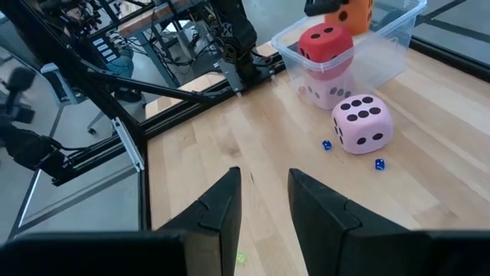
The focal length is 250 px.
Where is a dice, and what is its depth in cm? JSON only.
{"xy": [353, 16], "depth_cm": 44.5}
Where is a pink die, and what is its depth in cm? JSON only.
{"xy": [361, 116], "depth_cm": 41.5}
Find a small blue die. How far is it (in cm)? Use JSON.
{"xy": [380, 161], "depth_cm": 42.4}
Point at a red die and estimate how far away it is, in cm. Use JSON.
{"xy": [325, 41], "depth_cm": 44.4}
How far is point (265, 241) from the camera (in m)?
0.413
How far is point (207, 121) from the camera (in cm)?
67.9
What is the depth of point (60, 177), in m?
0.704
